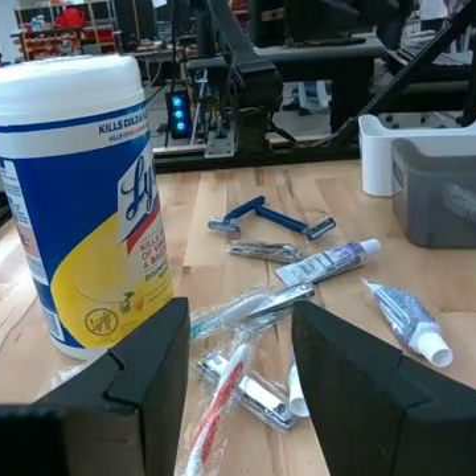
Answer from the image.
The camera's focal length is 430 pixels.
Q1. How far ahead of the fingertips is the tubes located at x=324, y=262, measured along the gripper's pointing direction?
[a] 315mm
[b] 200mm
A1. [b] 200mm

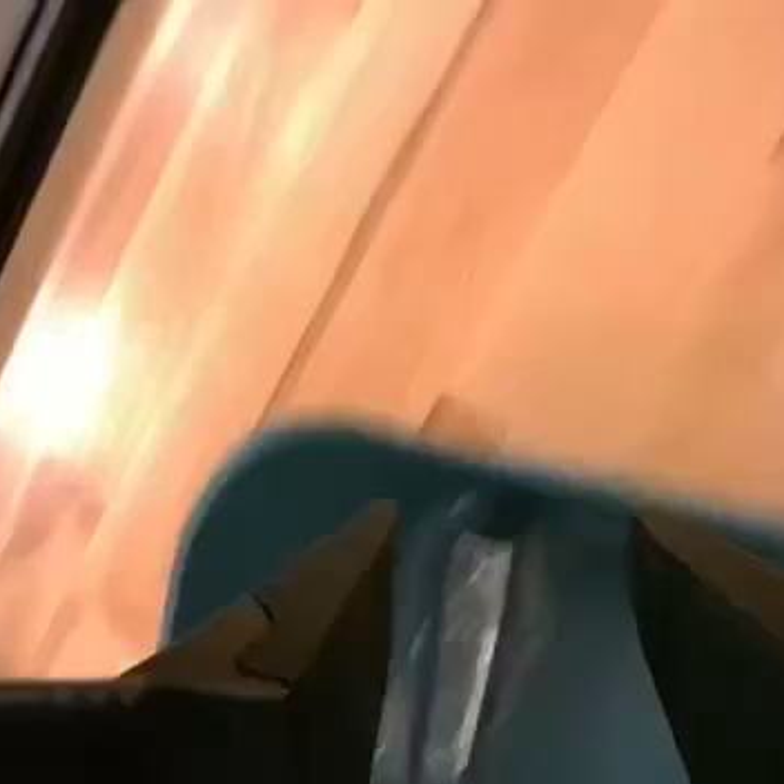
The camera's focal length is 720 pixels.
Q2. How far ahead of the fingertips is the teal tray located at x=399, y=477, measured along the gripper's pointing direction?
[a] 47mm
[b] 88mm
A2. [b] 88mm

